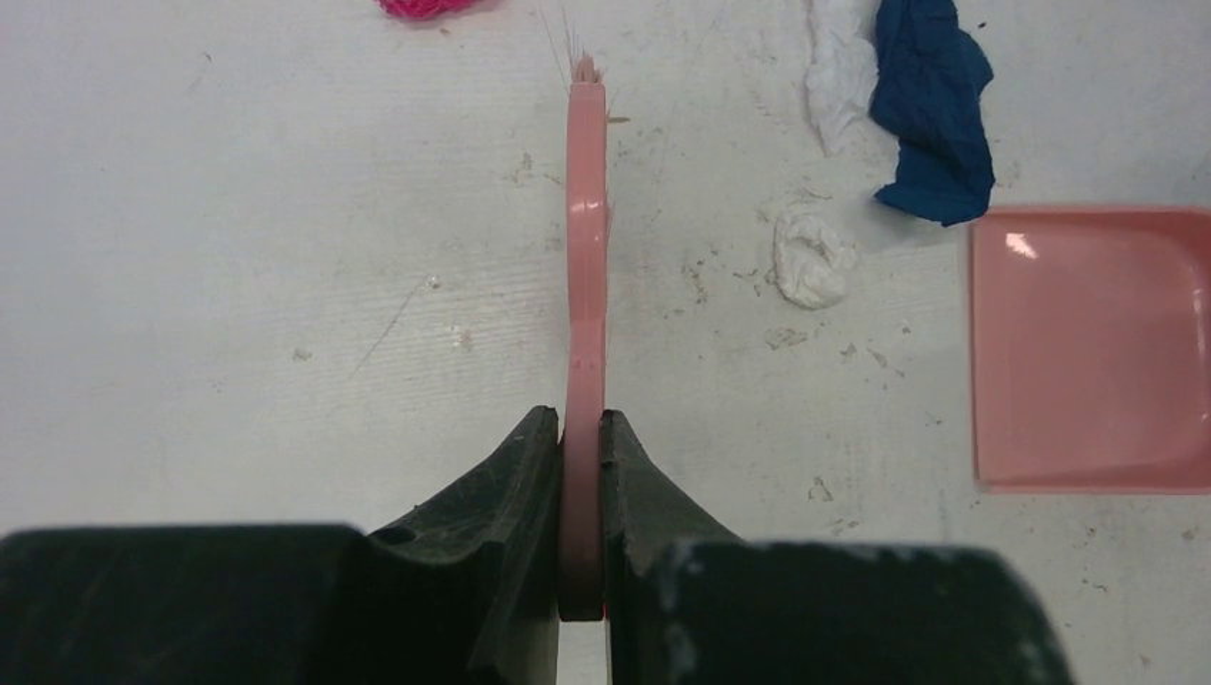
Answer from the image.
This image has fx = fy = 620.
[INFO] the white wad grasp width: 46 millimeters
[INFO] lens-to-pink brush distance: 139 millimeters
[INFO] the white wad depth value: 309 millimeters
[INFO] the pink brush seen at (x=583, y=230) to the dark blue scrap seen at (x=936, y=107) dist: 255 millimeters
